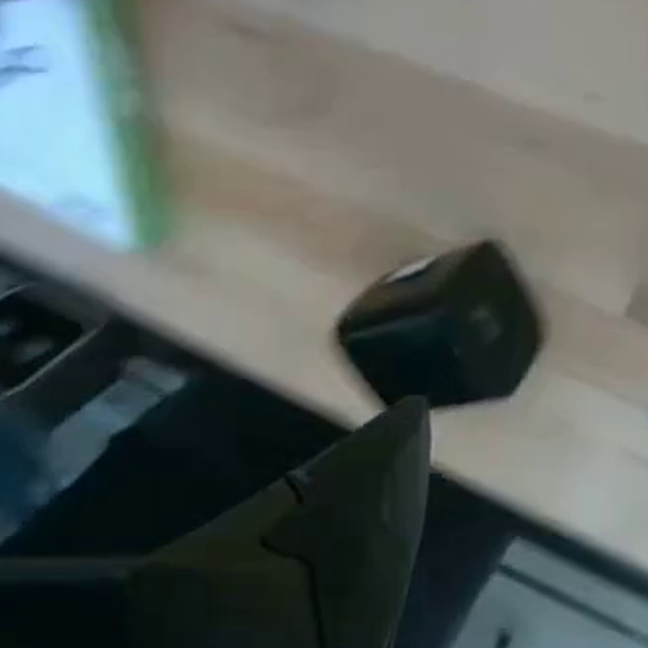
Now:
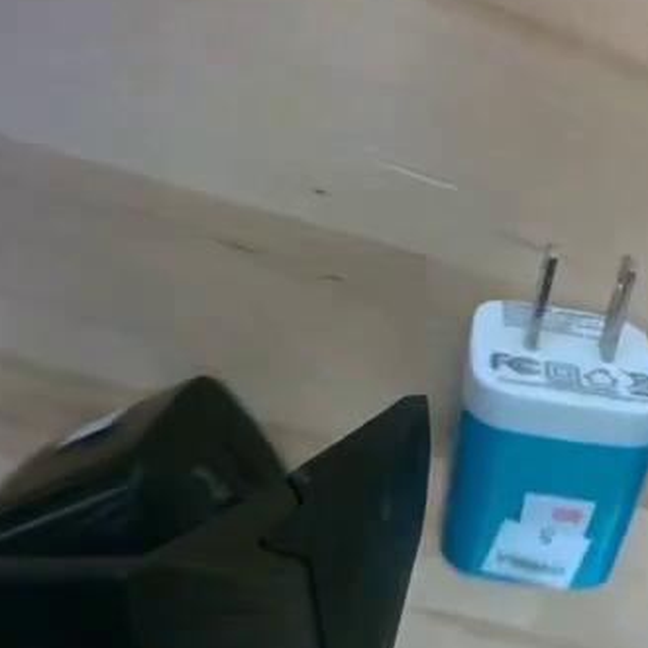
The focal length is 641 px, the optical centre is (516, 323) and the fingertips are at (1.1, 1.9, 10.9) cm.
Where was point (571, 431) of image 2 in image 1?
out of view
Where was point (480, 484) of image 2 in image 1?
out of view
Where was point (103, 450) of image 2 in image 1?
[417, 288]
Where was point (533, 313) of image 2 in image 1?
out of view
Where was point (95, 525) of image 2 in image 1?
[409, 337]
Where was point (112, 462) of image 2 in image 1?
[423, 297]
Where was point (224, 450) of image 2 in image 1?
[500, 299]
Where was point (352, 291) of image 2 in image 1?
[616, 183]
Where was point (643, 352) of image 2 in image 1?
out of view
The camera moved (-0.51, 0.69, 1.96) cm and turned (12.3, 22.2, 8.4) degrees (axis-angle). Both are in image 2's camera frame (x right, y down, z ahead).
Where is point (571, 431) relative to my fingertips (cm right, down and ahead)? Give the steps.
Same point in image 1: out of view, so can't triangulate
Depth by eye ≈ 9.8 cm
Right of the camera = (x - centre x) · depth / focal length = (571 - 516) · 9.8 / 641 = 0.8 cm
Down from the camera = (y - centre y) · depth / focal length = (431 - 323) · 9.8 / 641 = 1.7 cm
Offset = (right, down, depth) - fingertips = (0.8, 1.7, 9.8) - (1.1, 1.9, 10.9) = (-0.3, -0.2, -1.1) cm
Between the fingers? yes
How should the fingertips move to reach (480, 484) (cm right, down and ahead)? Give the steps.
Same point in image 1: out of view, so can't triangulate
Depth by eye ≈ 10.4 cm
Right of the camera = (x - centre x) · depth / focal length = (480 - 516) · 10.4 / 641 = -0.6 cm
Down from the camera = (y - centre y) · depth / focal length = (484 - 323) · 10.4 / 641 = 2.6 cm
Offset = (right, down, depth) - fingertips = (-0.6, 2.6, 10.4) - (1.1, 1.9, 10.9) = (-1.7, 0.7, -0.5) cm
Between the fingers? yes
